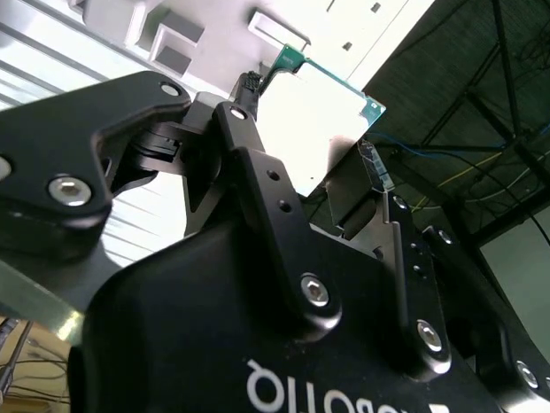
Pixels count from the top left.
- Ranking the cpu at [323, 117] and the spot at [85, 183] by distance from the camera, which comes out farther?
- the cpu at [323, 117]
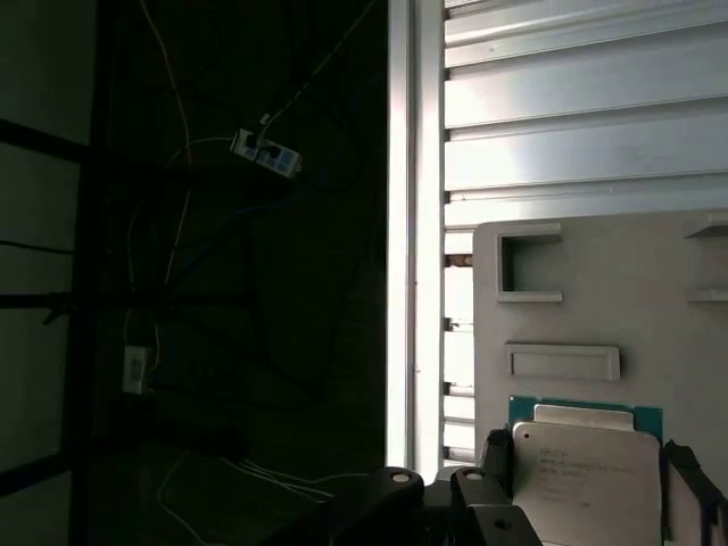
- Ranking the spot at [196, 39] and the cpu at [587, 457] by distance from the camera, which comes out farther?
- the spot at [196, 39]
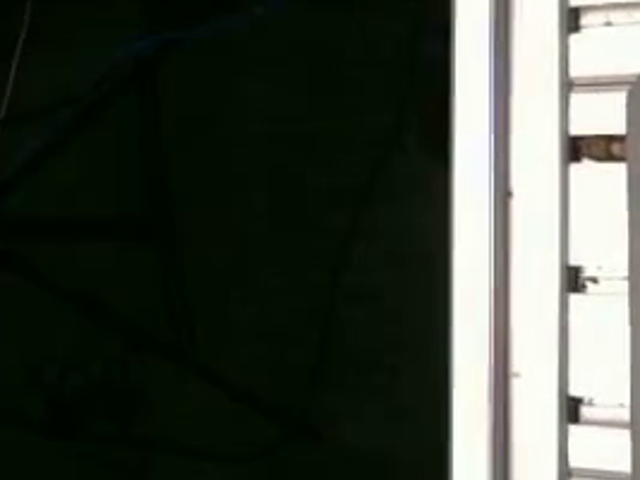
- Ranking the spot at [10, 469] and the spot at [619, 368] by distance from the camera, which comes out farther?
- the spot at [10, 469]
